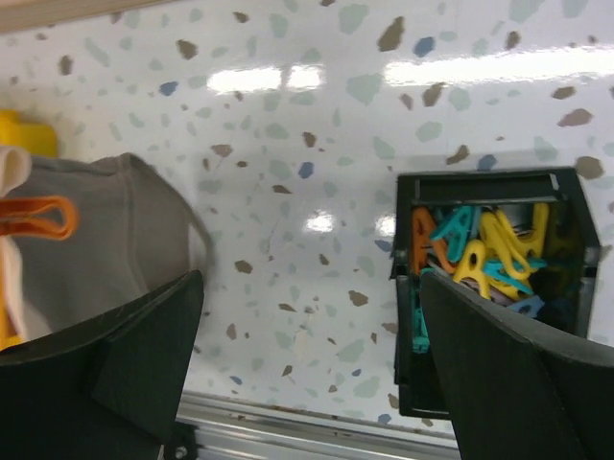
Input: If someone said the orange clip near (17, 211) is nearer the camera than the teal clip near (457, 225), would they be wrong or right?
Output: right
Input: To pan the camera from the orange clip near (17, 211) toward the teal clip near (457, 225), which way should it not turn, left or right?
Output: left
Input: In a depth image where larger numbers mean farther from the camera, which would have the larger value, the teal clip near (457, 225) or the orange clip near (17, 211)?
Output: the teal clip
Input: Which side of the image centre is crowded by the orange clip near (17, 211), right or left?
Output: left
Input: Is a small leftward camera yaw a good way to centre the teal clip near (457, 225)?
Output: no
